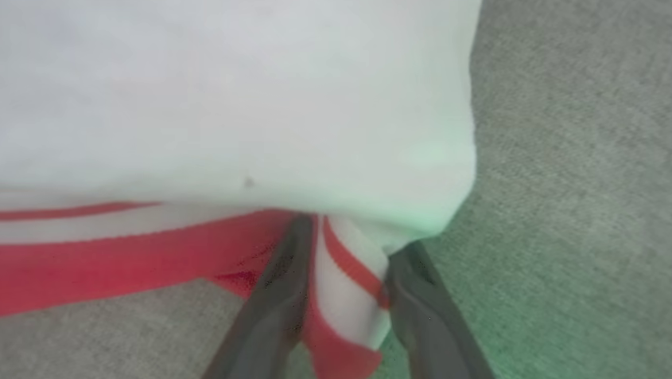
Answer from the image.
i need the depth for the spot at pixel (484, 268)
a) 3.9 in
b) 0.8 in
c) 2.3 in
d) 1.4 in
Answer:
a) 3.9 in
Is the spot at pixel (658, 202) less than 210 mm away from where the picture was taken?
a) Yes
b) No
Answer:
a) Yes
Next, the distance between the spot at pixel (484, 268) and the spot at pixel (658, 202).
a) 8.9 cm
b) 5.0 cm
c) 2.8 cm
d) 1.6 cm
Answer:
b) 5.0 cm
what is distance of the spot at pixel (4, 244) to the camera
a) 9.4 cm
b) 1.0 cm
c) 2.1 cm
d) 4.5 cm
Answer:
a) 9.4 cm
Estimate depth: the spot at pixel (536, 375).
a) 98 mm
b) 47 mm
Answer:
a) 98 mm
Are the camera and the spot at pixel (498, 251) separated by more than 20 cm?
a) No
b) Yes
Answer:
a) No
